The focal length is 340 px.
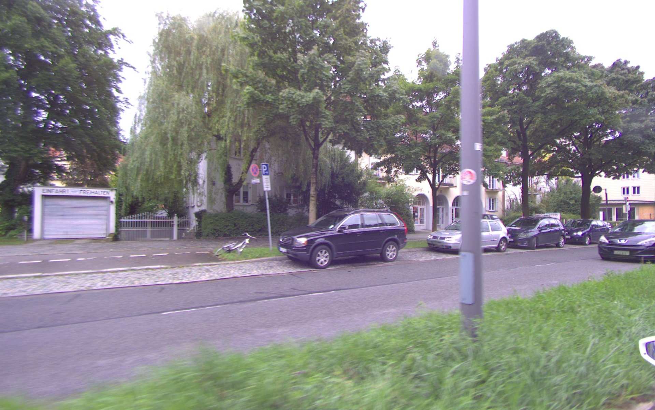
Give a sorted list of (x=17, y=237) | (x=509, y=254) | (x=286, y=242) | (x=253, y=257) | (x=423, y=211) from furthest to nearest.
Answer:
(x=423, y=211), (x=17, y=237), (x=509, y=254), (x=253, y=257), (x=286, y=242)

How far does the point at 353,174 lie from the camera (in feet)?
69.2

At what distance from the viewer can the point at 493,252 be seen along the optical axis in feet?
44.9

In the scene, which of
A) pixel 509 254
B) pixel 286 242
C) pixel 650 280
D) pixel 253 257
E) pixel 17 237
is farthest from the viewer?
pixel 17 237

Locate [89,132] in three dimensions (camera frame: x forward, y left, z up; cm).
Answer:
(2003, 1435, 428)

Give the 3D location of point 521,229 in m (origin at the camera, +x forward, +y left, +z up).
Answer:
(16.42, -9.35, -1.02)

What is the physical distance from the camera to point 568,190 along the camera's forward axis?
39.1 m

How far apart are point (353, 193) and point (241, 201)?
7.64 metres

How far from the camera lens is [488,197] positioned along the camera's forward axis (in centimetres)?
3657

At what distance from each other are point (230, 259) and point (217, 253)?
1.02 m

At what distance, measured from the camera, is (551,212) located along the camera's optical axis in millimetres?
35080

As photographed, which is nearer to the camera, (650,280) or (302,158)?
(650,280)

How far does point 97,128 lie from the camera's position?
22.9 m

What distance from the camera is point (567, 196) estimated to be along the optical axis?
39.0 metres

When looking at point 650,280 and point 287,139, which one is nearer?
point 650,280

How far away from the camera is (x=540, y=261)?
1074 cm

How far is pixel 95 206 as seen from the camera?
18.8 m

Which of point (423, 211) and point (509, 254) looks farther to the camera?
point (423, 211)

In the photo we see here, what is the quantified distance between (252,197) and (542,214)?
29.1 meters

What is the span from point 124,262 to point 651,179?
2945 inches

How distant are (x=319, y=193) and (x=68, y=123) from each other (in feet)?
45.4

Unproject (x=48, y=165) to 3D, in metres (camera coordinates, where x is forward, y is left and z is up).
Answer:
(20.80, 17.41, 2.48)

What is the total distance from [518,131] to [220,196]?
19.4 m
